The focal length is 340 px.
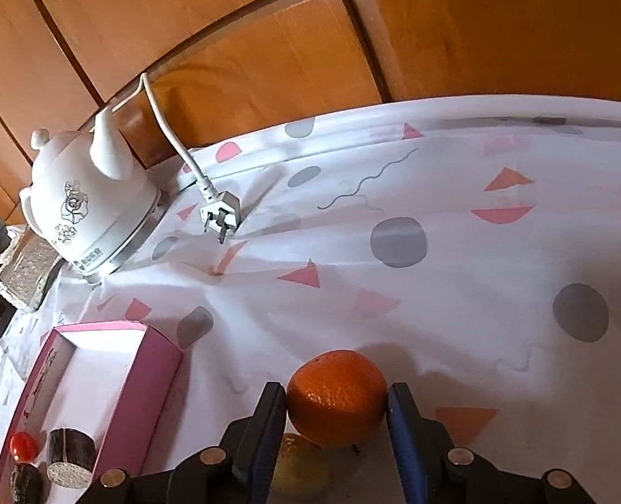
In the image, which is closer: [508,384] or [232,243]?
[508,384]

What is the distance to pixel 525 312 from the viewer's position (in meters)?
0.131

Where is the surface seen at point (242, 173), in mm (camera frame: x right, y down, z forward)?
(-70, -82, 344)

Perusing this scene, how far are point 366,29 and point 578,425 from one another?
31.5 cm

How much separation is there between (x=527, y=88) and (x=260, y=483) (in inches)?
12.54

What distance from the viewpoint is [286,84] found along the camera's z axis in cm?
31.4

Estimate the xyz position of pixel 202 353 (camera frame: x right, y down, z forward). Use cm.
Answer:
(-6.2, 5.6, 18.2)

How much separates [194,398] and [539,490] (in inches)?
6.45

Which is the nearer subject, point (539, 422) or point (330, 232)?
point (539, 422)

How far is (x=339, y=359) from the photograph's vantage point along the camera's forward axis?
0.383 ft

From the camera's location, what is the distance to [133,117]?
0.401 metres

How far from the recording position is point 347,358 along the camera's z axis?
0.117 meters

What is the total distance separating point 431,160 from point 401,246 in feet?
0.299

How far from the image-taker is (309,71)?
29.4 cm

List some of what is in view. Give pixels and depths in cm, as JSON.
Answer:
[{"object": "orange", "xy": [336, 397], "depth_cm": 10.5}]

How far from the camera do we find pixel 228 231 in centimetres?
28.1

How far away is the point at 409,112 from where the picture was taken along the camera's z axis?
26.8 cm

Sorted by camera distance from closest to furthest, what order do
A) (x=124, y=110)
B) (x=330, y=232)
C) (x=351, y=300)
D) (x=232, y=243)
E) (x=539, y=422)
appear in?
(x=539, y=422)
(x=351, y=300)
(x=330, y=232)
(x=232, y=243)
(x=124, y=110)
